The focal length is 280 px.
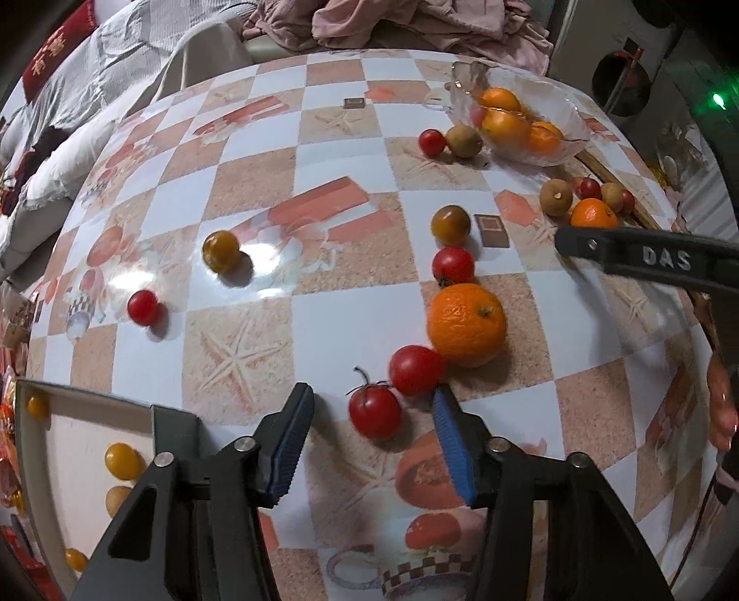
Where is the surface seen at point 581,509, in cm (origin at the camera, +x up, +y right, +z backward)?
(-4.9, 5.3, -4.5)

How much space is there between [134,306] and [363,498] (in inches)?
6.29

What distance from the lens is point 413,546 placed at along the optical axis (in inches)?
3.96

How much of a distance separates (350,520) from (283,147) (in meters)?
0.244

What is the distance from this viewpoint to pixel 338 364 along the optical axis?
131mm

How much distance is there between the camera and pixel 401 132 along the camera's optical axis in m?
0.192

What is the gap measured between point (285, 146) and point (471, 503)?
0.786 feet

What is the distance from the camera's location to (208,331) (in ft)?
0.446

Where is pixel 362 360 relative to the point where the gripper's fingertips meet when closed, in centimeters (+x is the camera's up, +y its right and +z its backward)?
(1.4, -0.4, -0.2)

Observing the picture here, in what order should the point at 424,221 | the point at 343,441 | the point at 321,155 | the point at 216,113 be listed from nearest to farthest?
1. the point at 343,441
2. the point at 424,221
3. the point at 321,155
4. the point at 216,113

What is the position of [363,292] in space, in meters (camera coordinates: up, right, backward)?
(0.012, -0.005, -0.144)

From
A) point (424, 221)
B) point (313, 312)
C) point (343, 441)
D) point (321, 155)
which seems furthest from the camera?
point (321, 155)

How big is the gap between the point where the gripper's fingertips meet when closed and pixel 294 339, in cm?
4.4

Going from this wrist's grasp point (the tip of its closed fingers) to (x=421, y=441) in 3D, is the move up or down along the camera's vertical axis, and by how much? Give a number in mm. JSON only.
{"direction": "down", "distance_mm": 22}

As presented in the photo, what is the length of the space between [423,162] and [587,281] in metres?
0.140

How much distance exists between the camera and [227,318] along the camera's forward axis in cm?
13.8

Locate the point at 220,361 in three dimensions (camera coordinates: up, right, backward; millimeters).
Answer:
(-23, -78, -130)

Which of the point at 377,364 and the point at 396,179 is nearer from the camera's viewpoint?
the point at 377,364

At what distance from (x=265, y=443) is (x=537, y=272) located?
0.164 metres

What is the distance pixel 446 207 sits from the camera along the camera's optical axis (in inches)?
5.58

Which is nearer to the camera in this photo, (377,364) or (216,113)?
(377,364)

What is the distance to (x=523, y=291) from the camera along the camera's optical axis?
146mm

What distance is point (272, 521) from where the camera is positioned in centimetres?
10.4

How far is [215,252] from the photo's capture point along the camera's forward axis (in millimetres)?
132

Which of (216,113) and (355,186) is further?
(216,113)

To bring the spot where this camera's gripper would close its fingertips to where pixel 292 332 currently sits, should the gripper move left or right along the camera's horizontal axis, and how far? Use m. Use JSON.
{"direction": "left", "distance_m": 0.039}

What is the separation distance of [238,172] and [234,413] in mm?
168
